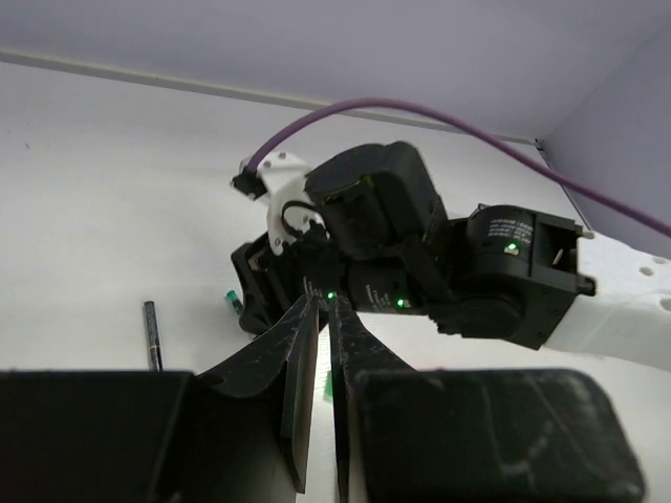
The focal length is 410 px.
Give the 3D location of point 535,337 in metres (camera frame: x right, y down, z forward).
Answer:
(0.118, 0.048, 0.245)

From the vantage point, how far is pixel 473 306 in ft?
0.779

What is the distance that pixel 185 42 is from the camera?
1.854 ft

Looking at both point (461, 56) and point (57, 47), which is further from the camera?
point (461, 56)

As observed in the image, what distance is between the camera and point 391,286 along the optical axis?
0.886 ft

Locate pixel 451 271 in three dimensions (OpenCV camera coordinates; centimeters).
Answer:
(6.9, 0.9, 24.9)

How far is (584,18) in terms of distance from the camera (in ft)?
2.255

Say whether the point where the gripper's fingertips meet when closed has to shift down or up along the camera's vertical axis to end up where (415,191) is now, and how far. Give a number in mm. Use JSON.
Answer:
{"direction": "up", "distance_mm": 54}

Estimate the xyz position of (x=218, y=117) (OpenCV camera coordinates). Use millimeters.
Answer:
(-170, -198, 579)

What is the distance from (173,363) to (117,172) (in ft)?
0.780

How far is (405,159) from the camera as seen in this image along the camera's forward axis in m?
0.229

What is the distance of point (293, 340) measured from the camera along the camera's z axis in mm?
99

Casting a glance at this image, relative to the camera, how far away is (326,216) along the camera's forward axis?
0.806 feet

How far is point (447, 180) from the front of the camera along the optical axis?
710 mm

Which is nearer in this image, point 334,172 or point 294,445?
point 294,445

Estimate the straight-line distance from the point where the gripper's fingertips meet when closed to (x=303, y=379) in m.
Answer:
0.041

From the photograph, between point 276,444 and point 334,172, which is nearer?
point 276,444

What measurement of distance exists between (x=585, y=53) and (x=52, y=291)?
0.919 m

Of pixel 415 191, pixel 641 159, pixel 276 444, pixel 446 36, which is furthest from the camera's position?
pixel 641 159

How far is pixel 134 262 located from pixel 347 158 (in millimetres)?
286

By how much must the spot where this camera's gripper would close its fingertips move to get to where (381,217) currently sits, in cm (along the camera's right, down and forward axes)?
(3.0, -3.9, 8.7)

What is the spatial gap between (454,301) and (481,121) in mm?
720

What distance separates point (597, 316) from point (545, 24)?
65.3 centimetres

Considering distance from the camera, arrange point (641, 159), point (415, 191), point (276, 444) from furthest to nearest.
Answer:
point (641, 159) → point (415, 191) → point (276, 444)

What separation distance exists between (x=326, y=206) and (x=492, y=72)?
2.162 ft

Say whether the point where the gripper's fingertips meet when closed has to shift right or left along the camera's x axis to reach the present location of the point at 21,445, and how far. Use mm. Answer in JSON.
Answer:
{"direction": "left", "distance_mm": 18}

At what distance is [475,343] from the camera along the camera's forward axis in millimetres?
540
